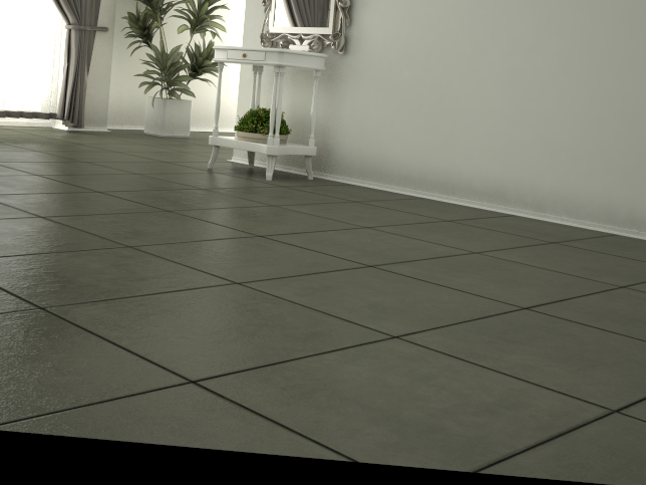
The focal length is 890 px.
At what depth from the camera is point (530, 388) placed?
1933mm

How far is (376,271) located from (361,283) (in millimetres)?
210

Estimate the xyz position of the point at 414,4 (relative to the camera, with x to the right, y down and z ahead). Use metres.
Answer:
(0.55, -1.41, 5.16)

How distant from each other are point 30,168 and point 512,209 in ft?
8.82

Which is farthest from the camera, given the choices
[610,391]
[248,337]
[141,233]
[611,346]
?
[141,233]

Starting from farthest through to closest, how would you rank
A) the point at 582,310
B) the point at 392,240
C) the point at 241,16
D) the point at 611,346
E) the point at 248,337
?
the point at 241,16 > the point at 392,240 > the point at 582,310 > the point at 611,346 > the point at 248,337

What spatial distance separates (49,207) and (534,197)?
2.45 metres

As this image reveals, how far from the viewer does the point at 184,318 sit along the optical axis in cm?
224

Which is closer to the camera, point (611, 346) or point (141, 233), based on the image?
point (611, 346)

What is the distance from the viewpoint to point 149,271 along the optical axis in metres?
2.72

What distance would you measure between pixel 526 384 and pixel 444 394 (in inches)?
8.5

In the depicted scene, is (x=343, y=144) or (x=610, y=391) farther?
(x=343, y=144)

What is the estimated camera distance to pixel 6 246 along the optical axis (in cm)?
291

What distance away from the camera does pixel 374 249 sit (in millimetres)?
3394

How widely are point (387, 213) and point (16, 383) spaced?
286 cm

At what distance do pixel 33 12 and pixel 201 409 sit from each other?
680 centimetres

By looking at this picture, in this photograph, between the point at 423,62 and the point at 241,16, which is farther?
the point at 241,16

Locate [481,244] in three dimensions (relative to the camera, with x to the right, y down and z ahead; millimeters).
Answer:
(663, 8, 3714)

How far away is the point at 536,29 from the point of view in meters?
4.59

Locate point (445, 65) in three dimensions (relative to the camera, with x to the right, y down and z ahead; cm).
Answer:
(71, -101, 503)

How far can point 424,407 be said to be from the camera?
1770 mm

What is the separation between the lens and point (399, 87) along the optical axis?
17.3 ft

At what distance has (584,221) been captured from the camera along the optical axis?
4.49 m
